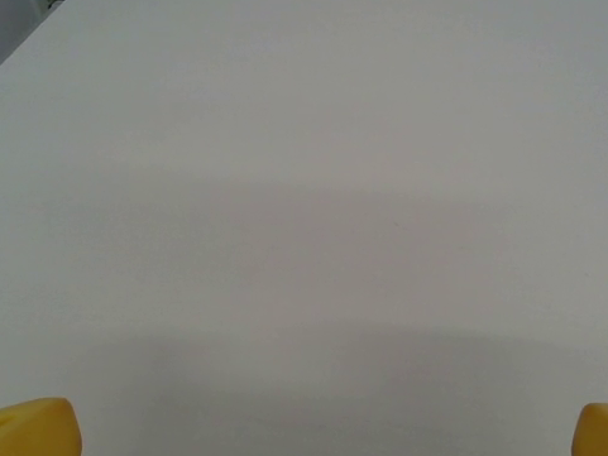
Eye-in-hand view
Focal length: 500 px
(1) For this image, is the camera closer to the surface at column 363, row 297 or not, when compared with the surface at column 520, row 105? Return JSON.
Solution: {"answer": true}
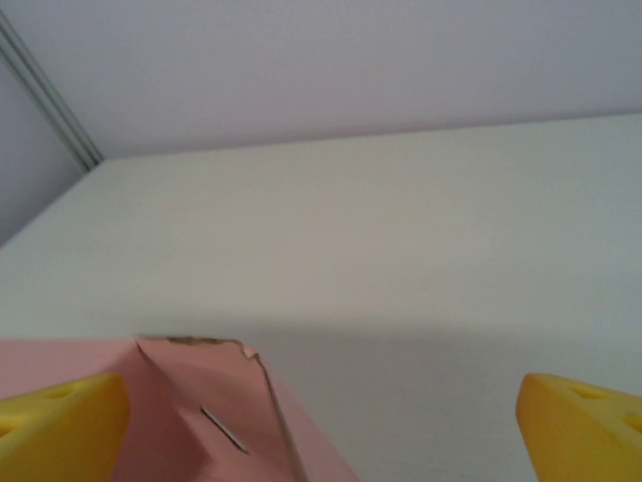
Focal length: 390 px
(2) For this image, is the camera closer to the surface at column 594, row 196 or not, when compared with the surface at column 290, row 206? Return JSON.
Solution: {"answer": true}
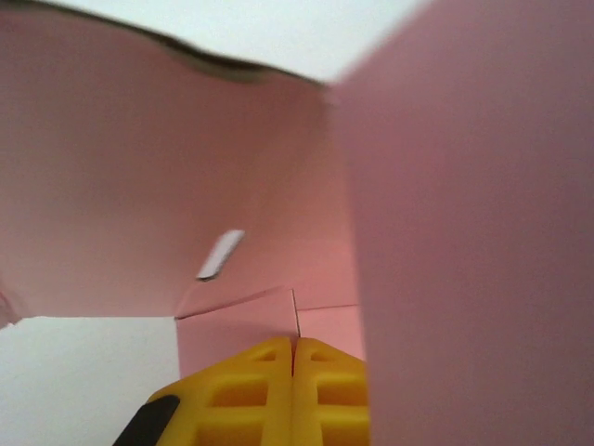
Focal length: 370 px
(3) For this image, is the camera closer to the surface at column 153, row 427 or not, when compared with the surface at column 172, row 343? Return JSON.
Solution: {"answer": true}
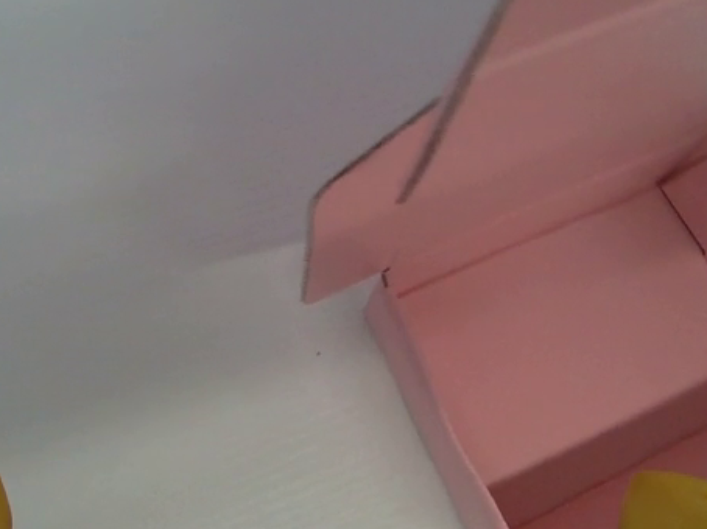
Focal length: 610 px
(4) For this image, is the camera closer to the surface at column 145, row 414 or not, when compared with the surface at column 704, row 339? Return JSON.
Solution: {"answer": true}
